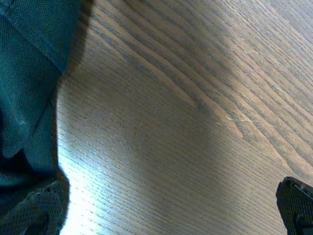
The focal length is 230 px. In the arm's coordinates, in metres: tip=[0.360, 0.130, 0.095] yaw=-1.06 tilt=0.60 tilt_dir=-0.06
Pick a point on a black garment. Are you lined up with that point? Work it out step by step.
Black garment: pixel (1, 87)
Going straight down, the gripper lands at: (126, 153)
Error right in the image ≈ -0.082 m
Error up in the image ≈ 0.047 m
Image right, in the arm's axes = (cos(yaw), sin(yaw)) = (cos(-1.06), sin(-1.06)) = (0.489, -0.872)
Image up, in the arm's axes = (-sin(yaw), cos(yaw)) = (0.872, 0.489)
Move = error right * image right + error up * image up = -0.082 * (0.489, -0.872) + 0.047 * (0.872, 0.489) = (0.001, 0.094) m
New position = tip + move = (0.360, 0.130) + (0.001, 0.094) = (0.361, 0.224) m
Distance to move = sqrt(0.001^2 + 0.094^2) = 0.094 m
Lined up (within 0.02 m)? 0.094 >= 0.02, so no
